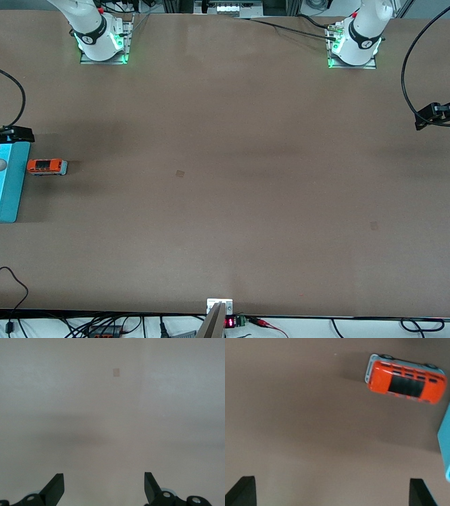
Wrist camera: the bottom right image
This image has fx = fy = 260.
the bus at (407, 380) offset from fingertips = Right by 9.2 cm / up by 4.8 cm / forward by 21.9 cm.
